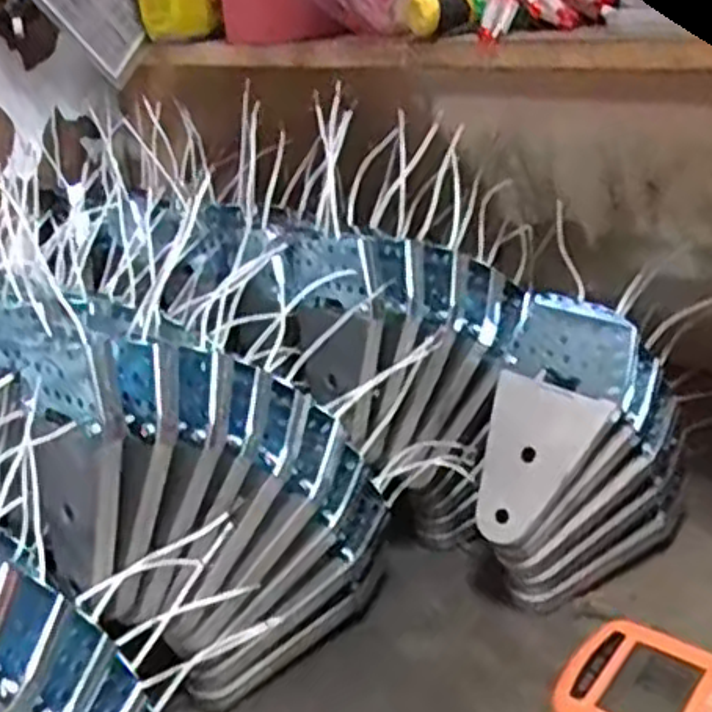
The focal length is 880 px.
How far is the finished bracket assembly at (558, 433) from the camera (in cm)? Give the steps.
Edge pixels: (591, 304), (504, 547)
Actual span ≈ 14.5 cm
Span in the image = sqrt((591 - 504)^2 + (547 - 304)^2) = 258 px
Depth = focal length * actual span / span in the image = 880 * 14.5 / 258 = 49.5 cm
